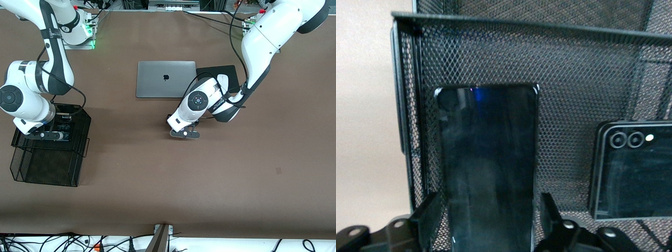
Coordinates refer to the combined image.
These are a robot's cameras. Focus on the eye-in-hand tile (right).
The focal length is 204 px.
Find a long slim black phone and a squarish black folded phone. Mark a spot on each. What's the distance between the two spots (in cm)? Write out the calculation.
Long slim black phone: at (486, 157), depth ≈ 13.9 cm
Squarish black folded phone: at (632, 170), depth ≈ 15.4 cm
Gap in the image plane ≈ 11.1 cm
Depth gap = 15.4 - 13.9 = 1.5 cm
Total distance = √(gap in the image plane² + depth gap²) = √(11.1² + 1.5²) = 11.2 cm
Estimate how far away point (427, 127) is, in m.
0.156
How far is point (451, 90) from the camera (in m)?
0.125
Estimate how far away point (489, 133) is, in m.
0.134
